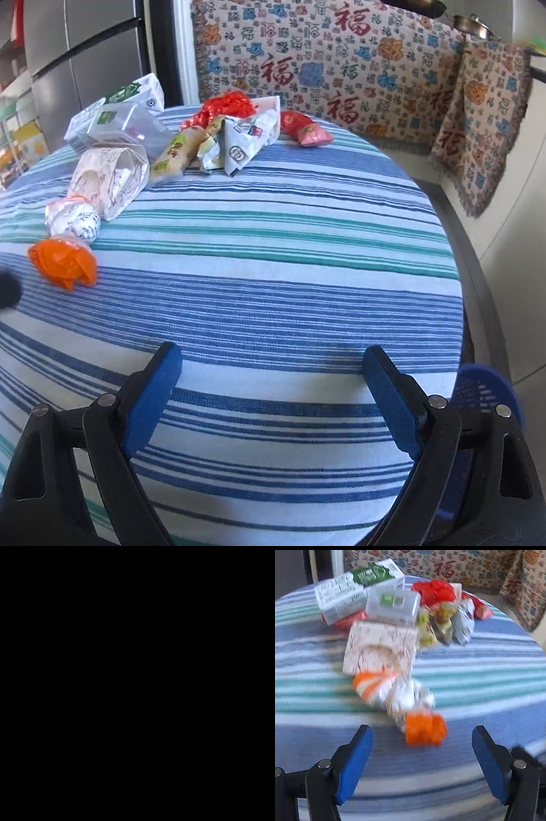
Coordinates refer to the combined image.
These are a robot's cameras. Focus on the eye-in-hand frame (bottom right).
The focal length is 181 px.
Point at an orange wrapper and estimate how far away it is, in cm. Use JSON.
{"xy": [424, 729], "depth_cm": 15.4}
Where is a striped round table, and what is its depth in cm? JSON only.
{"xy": [277, 681], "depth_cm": 19.3}
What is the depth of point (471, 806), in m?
0.14
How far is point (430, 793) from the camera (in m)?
0.15
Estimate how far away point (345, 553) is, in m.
0.69
